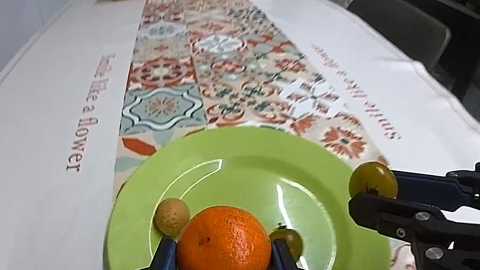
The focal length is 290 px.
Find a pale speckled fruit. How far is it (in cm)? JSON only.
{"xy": [172, 214], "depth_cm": 20.7}
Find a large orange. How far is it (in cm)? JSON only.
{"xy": [224, 246], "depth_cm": 10.8}
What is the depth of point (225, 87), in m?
0.377
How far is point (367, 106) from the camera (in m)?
0.366
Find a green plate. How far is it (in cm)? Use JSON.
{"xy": [272, 173], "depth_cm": 26.4}
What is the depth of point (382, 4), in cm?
61.5
